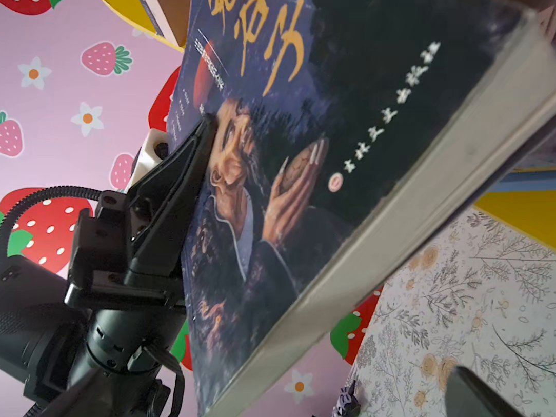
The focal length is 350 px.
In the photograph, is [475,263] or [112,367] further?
[475,263]

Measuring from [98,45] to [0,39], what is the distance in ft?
0.610

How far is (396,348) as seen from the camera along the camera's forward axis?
0.535 metres

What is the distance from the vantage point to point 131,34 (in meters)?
0.693

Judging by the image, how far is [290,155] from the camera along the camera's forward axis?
11.1 cm

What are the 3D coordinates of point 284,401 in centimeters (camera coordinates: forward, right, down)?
(70.7, 1.3, 36.0)

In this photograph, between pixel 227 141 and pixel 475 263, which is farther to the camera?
pixel 475 263

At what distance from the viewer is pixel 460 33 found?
2.59 inches

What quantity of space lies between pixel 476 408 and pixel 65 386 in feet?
0.847

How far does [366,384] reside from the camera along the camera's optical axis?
0.573 m

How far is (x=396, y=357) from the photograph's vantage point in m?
0.527

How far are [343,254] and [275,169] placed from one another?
0.045 metres

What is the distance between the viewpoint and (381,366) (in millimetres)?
554

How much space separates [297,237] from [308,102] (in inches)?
1.57

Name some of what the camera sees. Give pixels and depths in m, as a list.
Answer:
- dark portrait book (323, 132): 0.098 m

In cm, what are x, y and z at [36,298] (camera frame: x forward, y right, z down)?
(22.6, -15.6, 5.4)

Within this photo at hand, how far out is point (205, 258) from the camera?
15.6 cm
